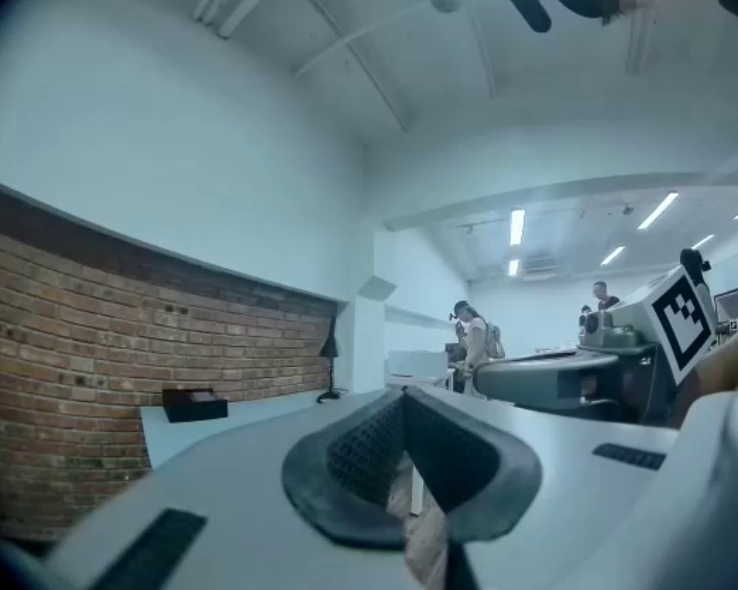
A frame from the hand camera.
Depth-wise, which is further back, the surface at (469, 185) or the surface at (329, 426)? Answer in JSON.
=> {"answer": "surface at (469, 185)"}
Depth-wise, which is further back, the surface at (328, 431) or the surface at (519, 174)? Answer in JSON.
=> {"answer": "surface at (519, 174)"}
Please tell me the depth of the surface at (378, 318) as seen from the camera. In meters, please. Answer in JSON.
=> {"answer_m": 1.90}
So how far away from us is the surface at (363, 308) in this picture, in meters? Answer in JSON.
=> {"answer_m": 1.74}
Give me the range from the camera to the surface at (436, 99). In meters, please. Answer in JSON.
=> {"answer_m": 1.53}
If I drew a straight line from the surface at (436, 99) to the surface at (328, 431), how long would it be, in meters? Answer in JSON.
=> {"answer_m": 2.51}
